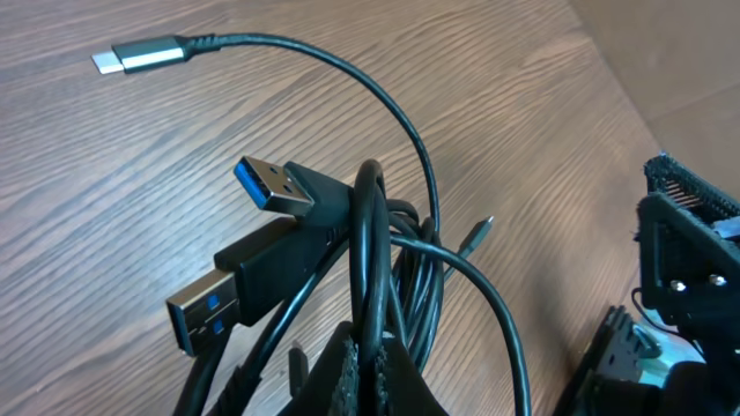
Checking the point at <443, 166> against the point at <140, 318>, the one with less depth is the point at <140, 318>.
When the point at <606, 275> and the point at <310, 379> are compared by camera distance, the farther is the point at <606, 275>.
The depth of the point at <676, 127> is 0.706 metres.
